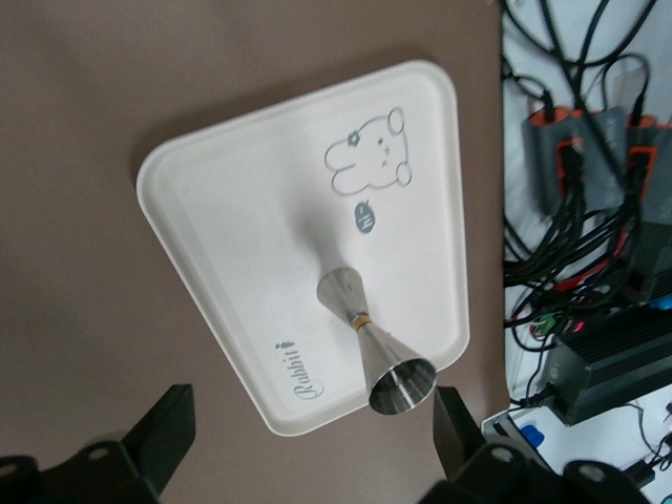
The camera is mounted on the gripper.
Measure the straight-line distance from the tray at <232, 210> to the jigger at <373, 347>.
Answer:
5.2 inches
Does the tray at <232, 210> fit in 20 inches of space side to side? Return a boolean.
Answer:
true
